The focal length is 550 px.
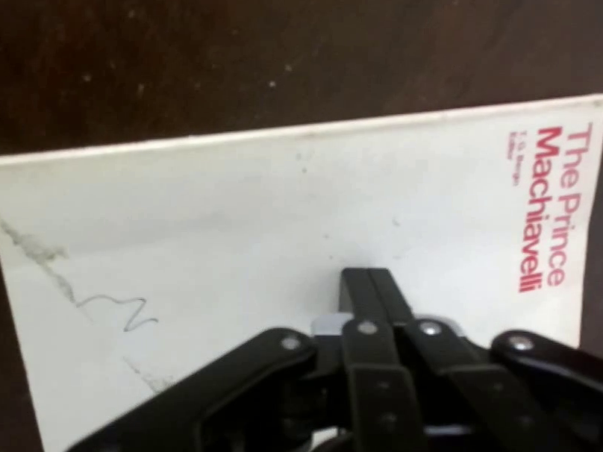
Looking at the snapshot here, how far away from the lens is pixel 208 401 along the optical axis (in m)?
0.098

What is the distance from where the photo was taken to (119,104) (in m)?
0.137

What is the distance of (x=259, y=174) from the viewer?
0.510ft

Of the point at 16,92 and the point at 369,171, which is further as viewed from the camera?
the point at 369,171

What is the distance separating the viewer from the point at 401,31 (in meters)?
0.160

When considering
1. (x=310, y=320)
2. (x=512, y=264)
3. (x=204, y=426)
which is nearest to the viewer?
(x=204, y=426)

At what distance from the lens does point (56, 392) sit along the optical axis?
0.152m

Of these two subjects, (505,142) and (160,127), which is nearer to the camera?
(160,127)

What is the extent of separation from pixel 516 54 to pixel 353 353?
11.4 centimetres

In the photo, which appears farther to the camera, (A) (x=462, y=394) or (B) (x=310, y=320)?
(B) (x=310, y=320)

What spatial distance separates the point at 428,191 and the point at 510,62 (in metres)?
0.047

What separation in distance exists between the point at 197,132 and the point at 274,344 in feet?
0.205

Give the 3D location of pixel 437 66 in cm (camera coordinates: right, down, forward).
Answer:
(4.0, -4.7, 16.7)

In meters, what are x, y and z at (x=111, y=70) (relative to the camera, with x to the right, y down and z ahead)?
(-0.047, -0.039, 0.134)

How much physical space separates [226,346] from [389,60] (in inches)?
3.86

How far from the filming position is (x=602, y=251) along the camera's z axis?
8.51 inches

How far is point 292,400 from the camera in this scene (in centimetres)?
12.0

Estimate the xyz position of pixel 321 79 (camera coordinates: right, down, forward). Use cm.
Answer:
(0.5, -4.1, 15.5)

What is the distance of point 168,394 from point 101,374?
0.216 ft

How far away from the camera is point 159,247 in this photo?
0.151 m

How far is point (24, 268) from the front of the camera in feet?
0.456

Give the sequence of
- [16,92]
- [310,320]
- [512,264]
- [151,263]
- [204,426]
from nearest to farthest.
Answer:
[204,426], [16,92], [151,263], [310,320], [512,264]

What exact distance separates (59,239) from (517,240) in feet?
0.492
